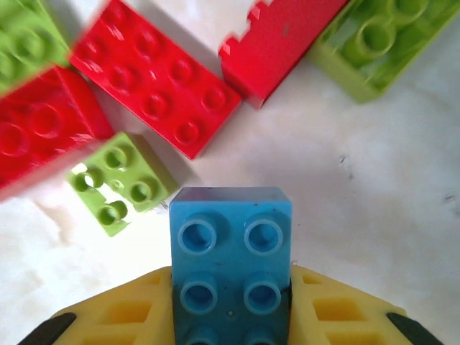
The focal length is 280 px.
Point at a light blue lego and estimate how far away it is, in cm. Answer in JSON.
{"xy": [231, 233], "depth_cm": 7.2}
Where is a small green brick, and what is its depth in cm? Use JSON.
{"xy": [123, 180], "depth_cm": 11.6}
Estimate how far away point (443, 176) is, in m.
0.127
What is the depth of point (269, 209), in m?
0.071
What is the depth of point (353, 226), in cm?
13.1
